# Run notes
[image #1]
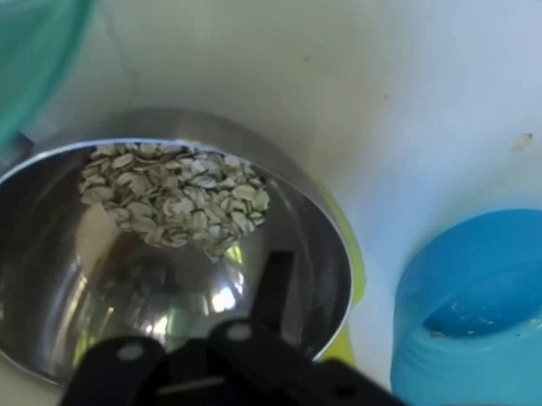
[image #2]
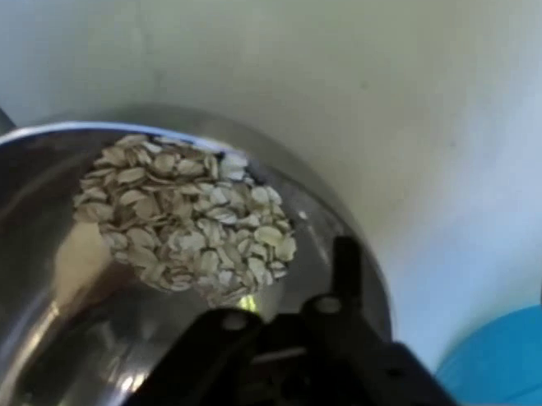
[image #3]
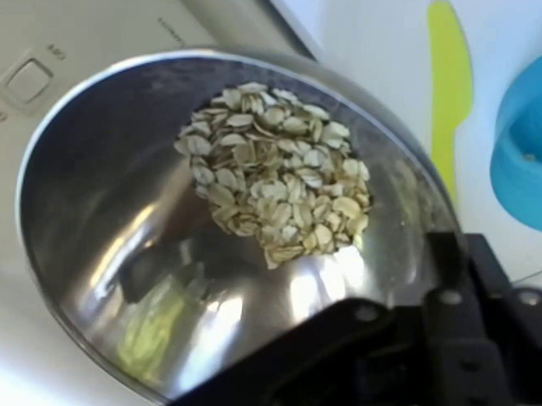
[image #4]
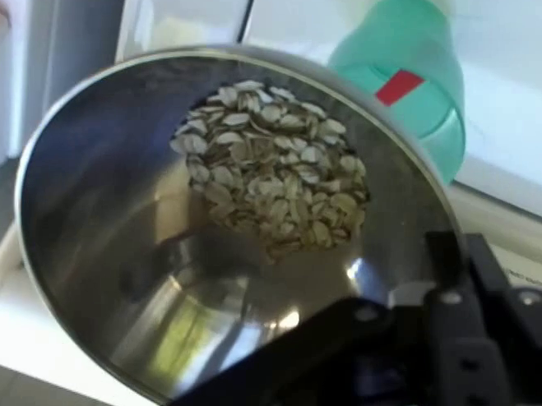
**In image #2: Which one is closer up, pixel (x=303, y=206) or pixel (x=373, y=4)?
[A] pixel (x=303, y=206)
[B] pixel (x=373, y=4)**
[B]

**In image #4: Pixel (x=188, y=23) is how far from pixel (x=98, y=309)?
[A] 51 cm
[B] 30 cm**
[B]

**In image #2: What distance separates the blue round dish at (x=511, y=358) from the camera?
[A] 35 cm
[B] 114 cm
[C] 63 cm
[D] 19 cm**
[D]

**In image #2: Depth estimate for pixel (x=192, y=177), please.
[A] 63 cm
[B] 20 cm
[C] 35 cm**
[B]

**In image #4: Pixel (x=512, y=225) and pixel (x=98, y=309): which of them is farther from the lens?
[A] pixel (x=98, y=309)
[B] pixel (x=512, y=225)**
[B]

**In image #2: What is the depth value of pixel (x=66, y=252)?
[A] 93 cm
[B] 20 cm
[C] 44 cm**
[B]

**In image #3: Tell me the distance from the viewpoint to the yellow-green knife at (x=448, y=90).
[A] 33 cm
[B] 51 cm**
[A]

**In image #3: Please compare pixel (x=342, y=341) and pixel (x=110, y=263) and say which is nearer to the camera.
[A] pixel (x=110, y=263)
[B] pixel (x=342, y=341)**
[B]

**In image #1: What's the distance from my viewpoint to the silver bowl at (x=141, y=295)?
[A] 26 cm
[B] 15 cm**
[A]

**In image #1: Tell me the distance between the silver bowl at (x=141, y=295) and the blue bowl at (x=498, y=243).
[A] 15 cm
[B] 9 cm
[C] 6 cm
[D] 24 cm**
[A]

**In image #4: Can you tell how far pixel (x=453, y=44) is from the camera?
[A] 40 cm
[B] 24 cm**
[A]

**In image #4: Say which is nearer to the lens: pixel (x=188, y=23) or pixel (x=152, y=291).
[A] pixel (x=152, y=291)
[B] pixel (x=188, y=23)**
[A]

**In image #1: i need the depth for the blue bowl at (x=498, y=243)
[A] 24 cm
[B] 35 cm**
[A]

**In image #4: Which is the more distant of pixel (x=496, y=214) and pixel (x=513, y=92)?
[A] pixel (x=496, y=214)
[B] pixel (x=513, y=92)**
[A]

